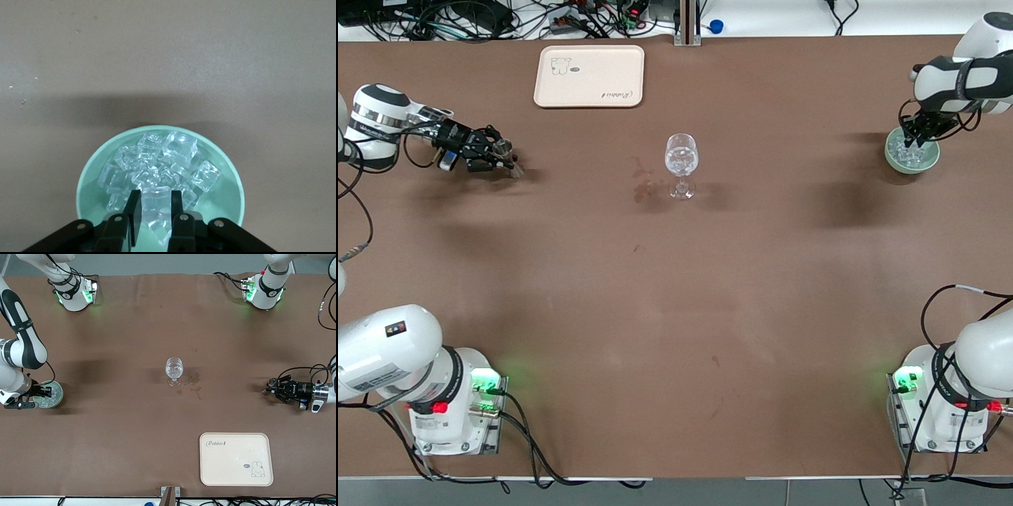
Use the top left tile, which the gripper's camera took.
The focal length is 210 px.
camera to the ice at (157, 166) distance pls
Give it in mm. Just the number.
188
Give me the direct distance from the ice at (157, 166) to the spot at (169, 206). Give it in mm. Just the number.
38
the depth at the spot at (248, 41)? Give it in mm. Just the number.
190
